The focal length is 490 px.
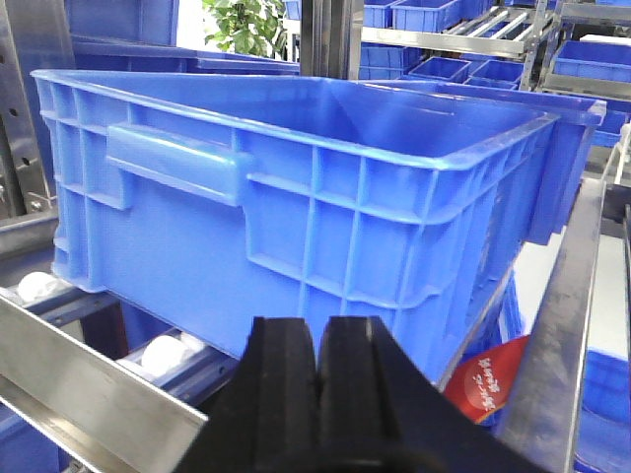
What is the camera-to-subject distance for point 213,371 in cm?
34.2

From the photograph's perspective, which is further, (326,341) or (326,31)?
(326,31)

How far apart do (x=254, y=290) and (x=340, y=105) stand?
0.428 metres

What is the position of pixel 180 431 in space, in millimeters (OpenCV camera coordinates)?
(-70, 113, 262)

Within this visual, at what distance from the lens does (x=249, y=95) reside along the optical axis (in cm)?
54.2

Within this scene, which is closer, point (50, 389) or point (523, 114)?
point (50, 389)

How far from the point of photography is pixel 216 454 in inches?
2.79

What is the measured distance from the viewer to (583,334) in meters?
0.370

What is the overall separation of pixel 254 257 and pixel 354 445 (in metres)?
0.213

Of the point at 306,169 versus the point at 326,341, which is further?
the point at 306,169

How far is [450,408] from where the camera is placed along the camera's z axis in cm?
7.9

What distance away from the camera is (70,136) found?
0.351 meters

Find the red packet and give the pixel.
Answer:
(489, 379)

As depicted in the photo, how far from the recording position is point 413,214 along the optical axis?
8.95 inches

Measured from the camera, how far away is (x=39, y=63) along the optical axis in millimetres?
467

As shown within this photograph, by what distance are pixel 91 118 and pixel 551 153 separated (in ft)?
1.627

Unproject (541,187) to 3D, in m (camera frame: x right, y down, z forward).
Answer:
(0.279, -0.039, 0.597)

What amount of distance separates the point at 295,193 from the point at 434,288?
0.290ft
